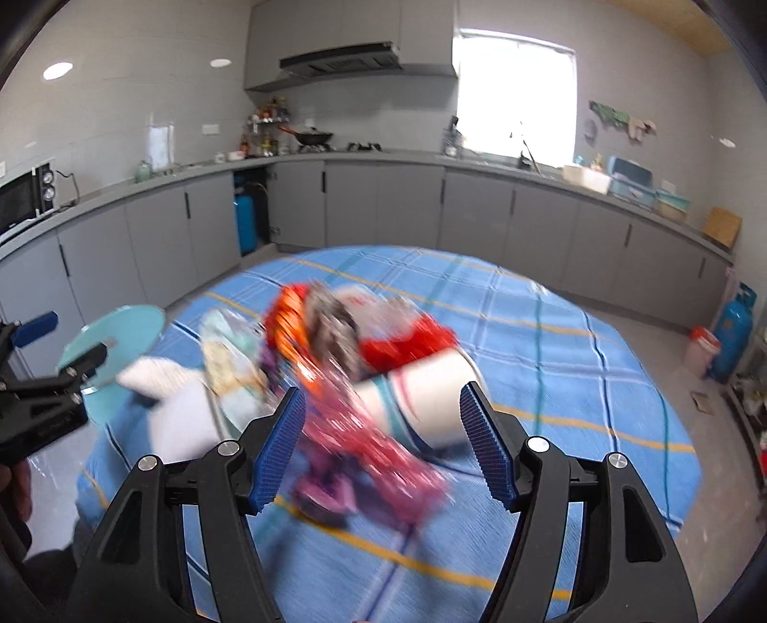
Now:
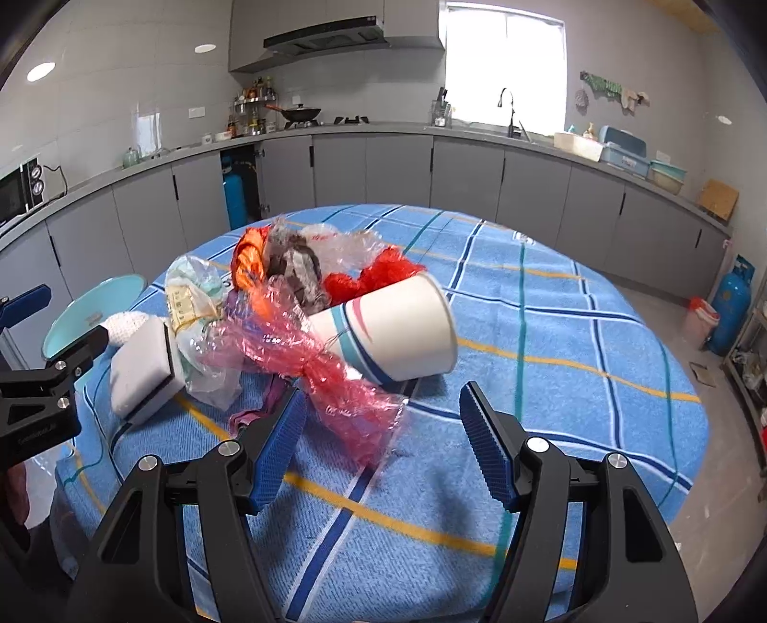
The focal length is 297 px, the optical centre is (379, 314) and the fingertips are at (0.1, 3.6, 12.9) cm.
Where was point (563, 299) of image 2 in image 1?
[576, 357]
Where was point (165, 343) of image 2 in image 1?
[209, 408]
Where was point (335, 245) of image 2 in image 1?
[373, 313]
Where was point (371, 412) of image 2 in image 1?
[411, 475]
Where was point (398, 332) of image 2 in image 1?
[436, 404]
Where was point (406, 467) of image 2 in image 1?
[442, 523]
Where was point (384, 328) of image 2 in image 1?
[425, 401]
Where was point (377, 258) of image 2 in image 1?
[413, 327]
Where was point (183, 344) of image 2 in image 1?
[231, 412]
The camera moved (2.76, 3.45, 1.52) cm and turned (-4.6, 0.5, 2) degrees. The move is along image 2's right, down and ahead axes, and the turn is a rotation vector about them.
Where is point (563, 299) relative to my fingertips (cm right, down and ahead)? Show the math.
Same point in image 1: (576, 357)
Lens distortion: too large to triangulate
Depth by eye ~ 27.5 cm
Right of the camera ~ 19.8 cm
Down from the camera ~ -1.6 cm
From the fingertips = (right, down, depth) - fingertips = (19.8, -1.6, 27.5) - (0.1, 3.6, 12.9) = (19.7, -5.2, 14.6) cm
Between the fingers? no
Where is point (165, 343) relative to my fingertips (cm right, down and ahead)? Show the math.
Same point in image 1: (209, 408)
Lens distortion: too large to triangulate
Depth by eye ~ 15.0 cm
Right of the camera ~ -13.5 cm
Down from the camera ~ 1.8 cm
From the fingertips = (right, down, depth) - fingertips = (-13.5, 1.8, 15.0) - (0.1, 3.6, 12.9) = (-13.6, -1.8, 2.1) cm
Between the fingers? no
